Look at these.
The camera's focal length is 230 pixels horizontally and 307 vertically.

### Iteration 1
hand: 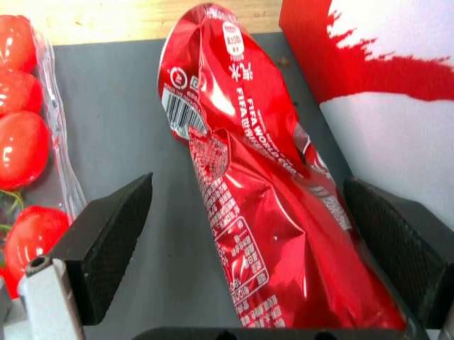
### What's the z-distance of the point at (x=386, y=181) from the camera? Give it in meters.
~0.098 meters


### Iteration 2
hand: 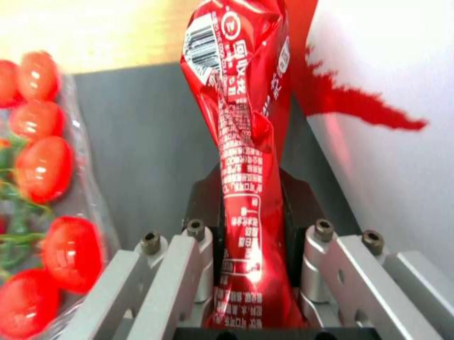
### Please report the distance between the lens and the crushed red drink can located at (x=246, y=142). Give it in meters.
~0.091 meters

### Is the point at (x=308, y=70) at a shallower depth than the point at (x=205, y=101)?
No

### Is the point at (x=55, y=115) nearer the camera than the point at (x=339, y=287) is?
No

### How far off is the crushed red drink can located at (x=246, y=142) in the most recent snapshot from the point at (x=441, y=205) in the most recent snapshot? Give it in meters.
~0.064 meters


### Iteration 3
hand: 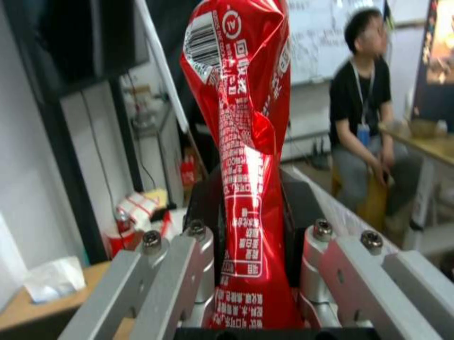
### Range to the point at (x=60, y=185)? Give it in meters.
~0.708 meters

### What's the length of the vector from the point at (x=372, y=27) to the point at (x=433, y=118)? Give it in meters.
~0.710 meters

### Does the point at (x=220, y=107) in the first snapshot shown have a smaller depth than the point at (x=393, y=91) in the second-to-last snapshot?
No

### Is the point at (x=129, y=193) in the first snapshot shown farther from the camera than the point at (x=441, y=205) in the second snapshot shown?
Yes

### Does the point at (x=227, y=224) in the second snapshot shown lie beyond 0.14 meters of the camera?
No

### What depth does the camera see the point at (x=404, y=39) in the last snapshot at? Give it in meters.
~2.311 meters

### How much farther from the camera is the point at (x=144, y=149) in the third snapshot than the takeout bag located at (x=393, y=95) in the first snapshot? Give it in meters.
1.485 meters

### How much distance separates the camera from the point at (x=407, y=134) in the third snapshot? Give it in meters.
~1.155 meters

